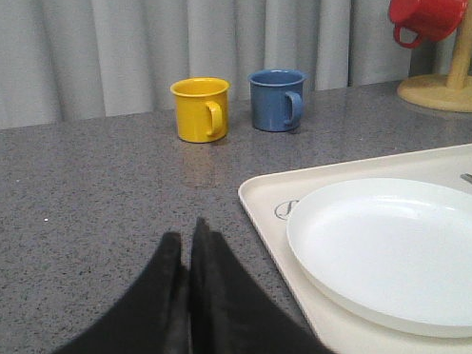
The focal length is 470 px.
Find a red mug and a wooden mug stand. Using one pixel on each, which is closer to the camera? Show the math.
Red mug: at (424, 7), depth: about 61.3 cm
Wooden mug stand: at (460, 75), depth: about 69.3 cm
Compare the depths: 61.3 < 69.3
Closer: red mug
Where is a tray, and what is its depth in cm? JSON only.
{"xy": [266, 223], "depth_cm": 43.2}
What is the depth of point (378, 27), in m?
0.761
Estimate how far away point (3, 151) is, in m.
0.632
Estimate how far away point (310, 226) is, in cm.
41.4
